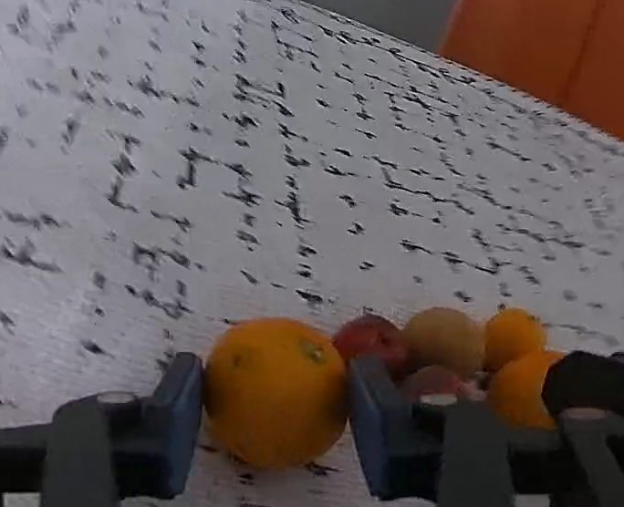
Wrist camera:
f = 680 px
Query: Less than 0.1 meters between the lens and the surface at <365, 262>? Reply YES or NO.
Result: NO
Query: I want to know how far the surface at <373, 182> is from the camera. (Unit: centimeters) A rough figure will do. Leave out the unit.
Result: 28
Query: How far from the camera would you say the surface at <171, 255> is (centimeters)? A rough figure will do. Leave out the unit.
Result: 20
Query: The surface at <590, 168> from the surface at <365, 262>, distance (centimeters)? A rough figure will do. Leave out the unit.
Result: 25
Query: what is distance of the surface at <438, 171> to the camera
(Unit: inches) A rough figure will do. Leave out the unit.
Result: 12
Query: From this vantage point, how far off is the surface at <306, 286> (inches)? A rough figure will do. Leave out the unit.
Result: 9
